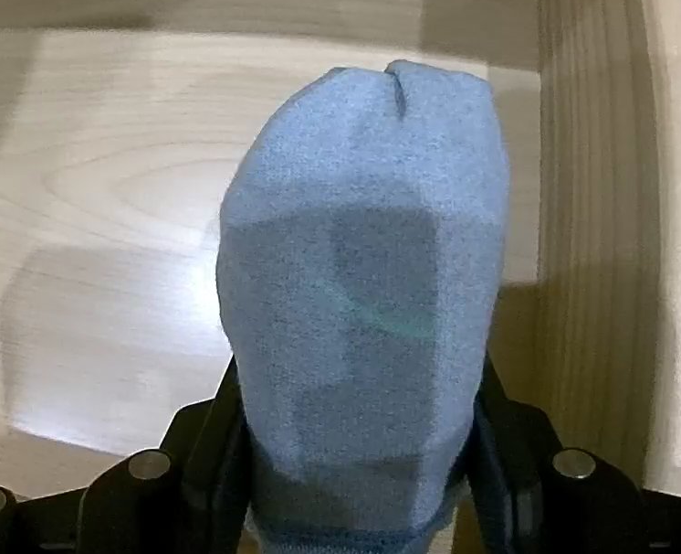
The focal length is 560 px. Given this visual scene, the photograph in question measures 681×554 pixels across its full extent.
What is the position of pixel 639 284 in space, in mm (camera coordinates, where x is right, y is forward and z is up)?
(63, 108, -3)

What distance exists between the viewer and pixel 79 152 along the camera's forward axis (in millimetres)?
166

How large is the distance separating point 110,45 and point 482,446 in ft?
0.549

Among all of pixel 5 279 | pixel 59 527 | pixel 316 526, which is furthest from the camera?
pixel 5 279

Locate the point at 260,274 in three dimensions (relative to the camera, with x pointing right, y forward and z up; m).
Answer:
(-0.013, 0.089, 0.000)

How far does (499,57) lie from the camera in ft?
0.571

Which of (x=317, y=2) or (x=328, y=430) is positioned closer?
(x=328, y=430)

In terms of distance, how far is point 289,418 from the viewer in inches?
3.61

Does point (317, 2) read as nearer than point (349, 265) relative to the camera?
No

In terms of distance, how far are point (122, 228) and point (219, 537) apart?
113 mm

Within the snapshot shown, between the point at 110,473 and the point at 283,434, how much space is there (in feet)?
0.097

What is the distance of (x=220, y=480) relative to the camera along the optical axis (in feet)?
0.271

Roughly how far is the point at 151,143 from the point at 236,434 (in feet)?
0.356

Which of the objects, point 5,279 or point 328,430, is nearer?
point 328,430

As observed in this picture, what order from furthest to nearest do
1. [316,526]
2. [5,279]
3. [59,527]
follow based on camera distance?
1. [5,279]
2. [316,526]
3. [59,527]

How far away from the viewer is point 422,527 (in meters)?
0.096

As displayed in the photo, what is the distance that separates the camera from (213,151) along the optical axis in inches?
6.61

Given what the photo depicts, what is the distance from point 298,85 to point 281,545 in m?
0.132

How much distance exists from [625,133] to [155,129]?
13.6cm

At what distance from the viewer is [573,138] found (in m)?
0.147

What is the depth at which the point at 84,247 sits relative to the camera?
0.164 m

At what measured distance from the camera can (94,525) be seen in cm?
6.8

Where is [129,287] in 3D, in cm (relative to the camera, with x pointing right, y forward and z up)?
(-6.4, 16.3, -0.4)
